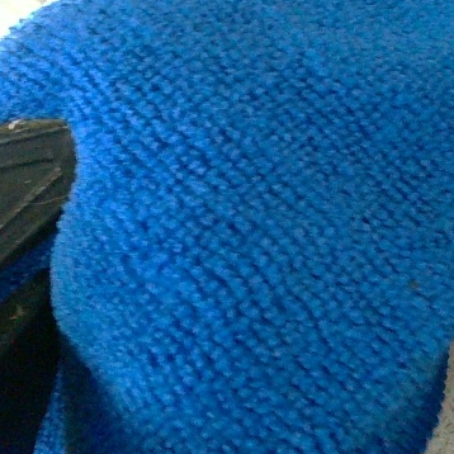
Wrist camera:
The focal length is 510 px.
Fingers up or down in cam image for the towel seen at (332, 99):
up
